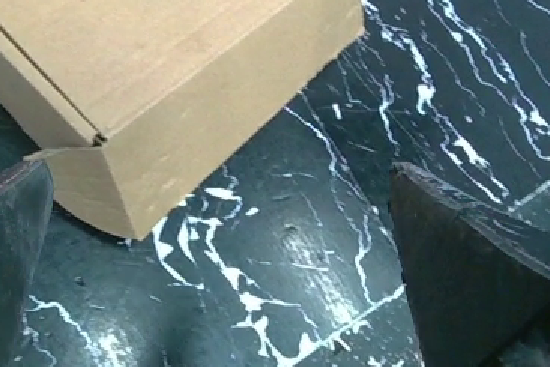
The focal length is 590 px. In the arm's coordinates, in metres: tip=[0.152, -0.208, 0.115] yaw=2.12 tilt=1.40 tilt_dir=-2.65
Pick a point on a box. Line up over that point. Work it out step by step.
Box: pixel (142, 27)
Where the gripper would land: (136, 276)
Error right in the image ≈ -0.015 m
Error up in the image ≈ 0.083 m
Image right, in the arm's axes = (cos(yaw), sin(yaw)) = (cos(2.12), sin(2.12)) = (-0.522, 0.853)
Image up, in the arm's axes = (-sin(yaw), cos(yaw)) = (-0.853, -0.522)
Move = error right × image right + error up × image up = -0.015 × (-0.522, 0.853) + 0.083 × (-0.853, -0.522) = (-0.063, -0.056) m
Target = tip + move = (0.152, -0.208) + (-0.063, -0.056) = (0.089, -0.264) m
Length of the move = √((-0.063)² + (-0.056)²) = 0.084 m
Already lined up (within 0.02 m)? 0.084 ≥ 0.02, so no
